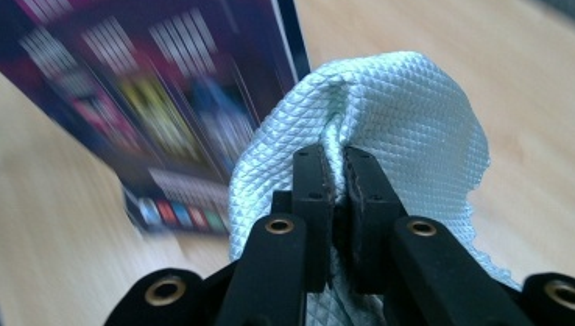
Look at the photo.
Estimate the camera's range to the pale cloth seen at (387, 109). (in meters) It's 0.106 m away.
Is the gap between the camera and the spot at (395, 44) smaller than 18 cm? No
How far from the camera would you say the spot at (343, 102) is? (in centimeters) The depth is 10.1 cm.
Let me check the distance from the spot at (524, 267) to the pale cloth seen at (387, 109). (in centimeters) I'd say 22.8 cm.
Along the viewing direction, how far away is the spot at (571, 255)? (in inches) About 9.8 in.
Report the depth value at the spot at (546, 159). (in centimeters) Its depth is about 28.6 cm.
